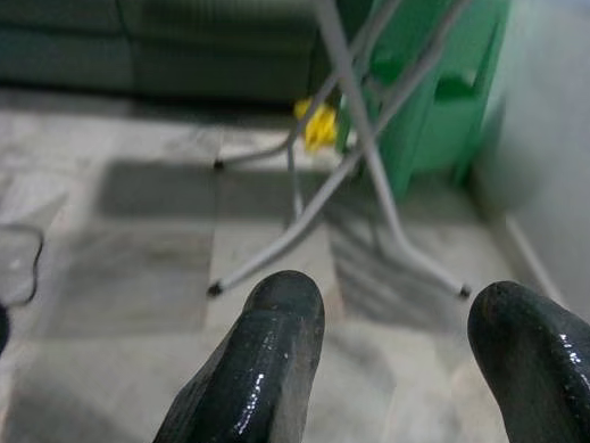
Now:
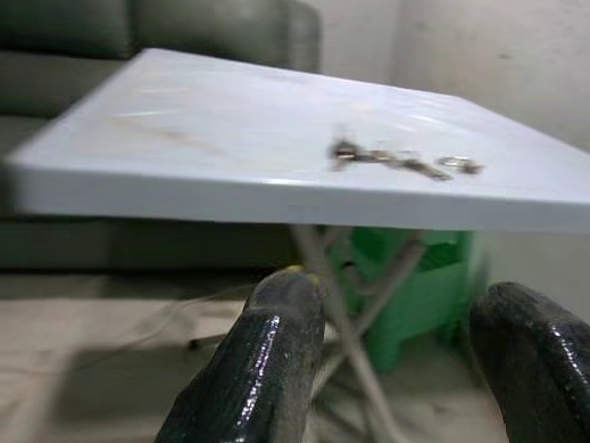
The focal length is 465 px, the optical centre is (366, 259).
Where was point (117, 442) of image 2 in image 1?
[156, 233]
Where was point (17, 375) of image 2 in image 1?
[62, 175]
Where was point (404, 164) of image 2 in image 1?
out of view
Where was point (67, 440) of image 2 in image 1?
[112, 228]
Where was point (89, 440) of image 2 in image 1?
[131, 229]
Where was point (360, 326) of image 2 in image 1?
[378, 126]
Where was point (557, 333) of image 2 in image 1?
on the gripper
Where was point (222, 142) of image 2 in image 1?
out of view
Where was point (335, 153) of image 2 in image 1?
out of view
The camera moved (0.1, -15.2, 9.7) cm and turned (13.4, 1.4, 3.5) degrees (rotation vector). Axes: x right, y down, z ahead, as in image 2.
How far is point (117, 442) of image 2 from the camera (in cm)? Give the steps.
Match in image 1: (156, 233)
Lens distortion: small
Corrected for the turn = (156, 233) rotated by (-13.4, -1.4, -3.5) degrees = (140, 357)
Disparity in y = 357 − 442 = -85 px
Pixels from centre = 357 − 259 = 98 px
Depth = (focal length × move down − pixels from centre × move ahead) ÷ disparity = (465 × (-15.2) − 98 × 9.7) ÷ (-85) = (-7068 − 950.6) ÷ (-85) = -8018.6 ÷ (-85) = 94.3 cm
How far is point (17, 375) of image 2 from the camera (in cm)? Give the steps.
Match in image 1: (62, 175)
Lens distortion: small
Corrected for the turn = (62, 175) rotated by (-13.4, -1.4, -3.5) degrees = (47, 303)
Disparity in y = 303 − 375 = -72 px
Pixels from centre = 303 − 259 = 44 px
Depth = (focal length × move down − pixels from centre × move ahead) ÷ disparity = (465 × (-15.2) − 44 × 9.7) ÷ (-72) = (-7068 − 426.8) ÷ (-72) = -7494.8 ÷ (-72) = 104.1 cm
